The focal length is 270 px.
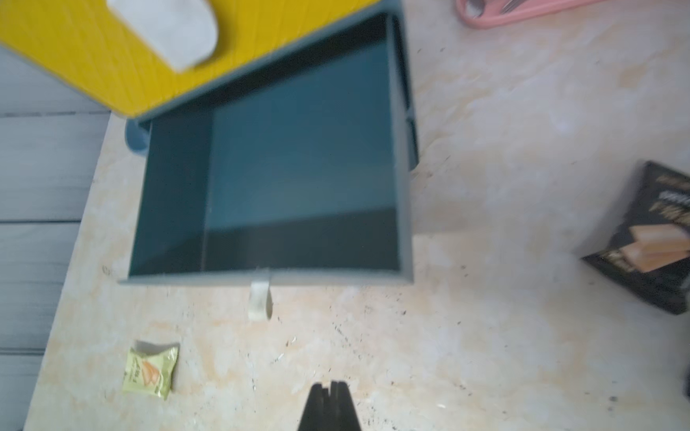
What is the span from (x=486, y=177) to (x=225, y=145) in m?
0.22

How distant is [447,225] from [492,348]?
0.309ft

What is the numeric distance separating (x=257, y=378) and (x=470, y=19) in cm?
39.4

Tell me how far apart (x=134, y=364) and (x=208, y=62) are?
0.36 metres

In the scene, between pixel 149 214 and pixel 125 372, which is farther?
pixel 125 372

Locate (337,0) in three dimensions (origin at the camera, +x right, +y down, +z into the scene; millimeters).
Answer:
(-4, -89, 124)

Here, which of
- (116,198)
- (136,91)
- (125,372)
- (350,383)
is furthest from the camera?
(116,198)

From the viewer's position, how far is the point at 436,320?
0.716ft

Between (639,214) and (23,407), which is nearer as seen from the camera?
(639,214)

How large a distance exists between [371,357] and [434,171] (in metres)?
0.17

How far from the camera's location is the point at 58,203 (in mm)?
483

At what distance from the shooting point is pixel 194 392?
285 millimetres

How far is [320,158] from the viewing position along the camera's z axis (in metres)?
0.17

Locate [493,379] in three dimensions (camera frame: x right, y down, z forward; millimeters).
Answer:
(108, 112, 195)

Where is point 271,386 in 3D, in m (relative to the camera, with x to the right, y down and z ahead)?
(-0.074, 0.162, 0.255)

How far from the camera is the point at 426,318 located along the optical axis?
221mm

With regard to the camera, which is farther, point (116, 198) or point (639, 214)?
point (116, 198)

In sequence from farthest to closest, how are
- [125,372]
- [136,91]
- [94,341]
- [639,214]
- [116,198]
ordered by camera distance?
[116,198], [94,341], [125,372], [639,214], [136,91]

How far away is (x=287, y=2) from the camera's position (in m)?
0.12

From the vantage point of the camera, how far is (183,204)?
190 mm

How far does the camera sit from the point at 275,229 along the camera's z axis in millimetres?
179

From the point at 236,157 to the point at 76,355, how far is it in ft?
1.42

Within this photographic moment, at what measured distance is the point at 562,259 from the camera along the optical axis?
0.660 feet
